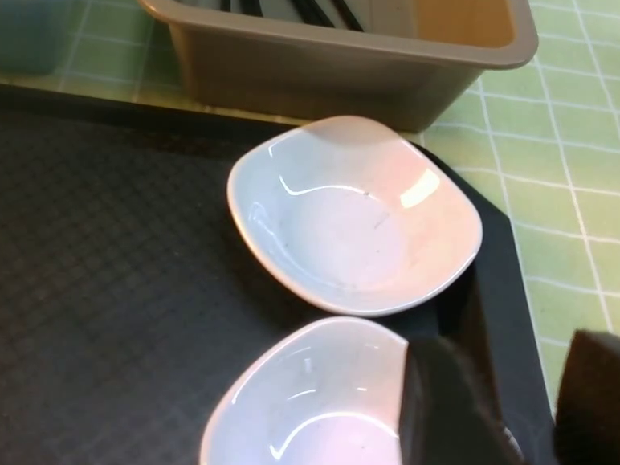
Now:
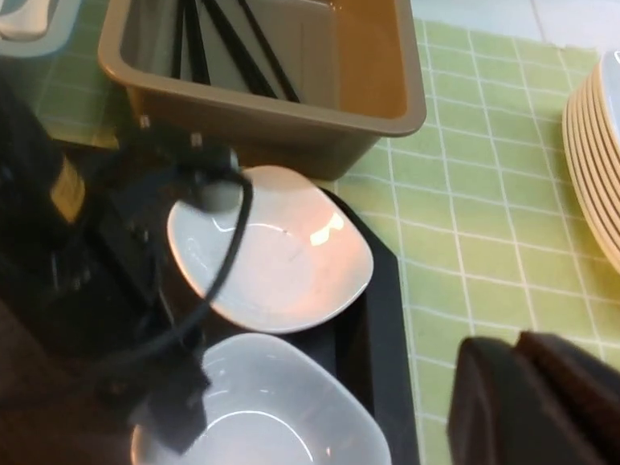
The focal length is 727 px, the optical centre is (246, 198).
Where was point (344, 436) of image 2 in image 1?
hidden
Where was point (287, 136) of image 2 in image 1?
[364, 77]
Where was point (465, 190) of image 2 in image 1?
[576, 138]
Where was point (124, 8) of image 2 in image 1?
out of view
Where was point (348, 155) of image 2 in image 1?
[437, 99]
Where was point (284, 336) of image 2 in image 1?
[378, 320]
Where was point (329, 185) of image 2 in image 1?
[415, 138]
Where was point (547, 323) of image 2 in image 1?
out of view
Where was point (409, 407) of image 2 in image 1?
[546, 404]
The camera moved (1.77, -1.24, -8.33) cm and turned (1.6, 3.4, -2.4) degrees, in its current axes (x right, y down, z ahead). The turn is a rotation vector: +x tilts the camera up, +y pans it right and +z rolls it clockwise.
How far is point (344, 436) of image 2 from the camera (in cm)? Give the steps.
Same point in image 1: hidden, so can't triangulate
Depth ≈ 40.7 cm
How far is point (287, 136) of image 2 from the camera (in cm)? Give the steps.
Same point in image 1: (364, 77)
Lens distortion: small
Without the rotation = (364, 77) rotated by (-1.6, -3.4, 2.4) degrees = (324, 103)
Disparity in x = 324 - 287 = 37 px
Pixels from centre = 324 - 246 = 78 px
Depth = (focal length · move right - pixels from centre · move ahead) / disparity = (727 · 1.77 - 78 · (-8.33)) / 37 = (1286.79 - (-649.74)) / 37 = 1936.53 / 37 = 52.3 cm
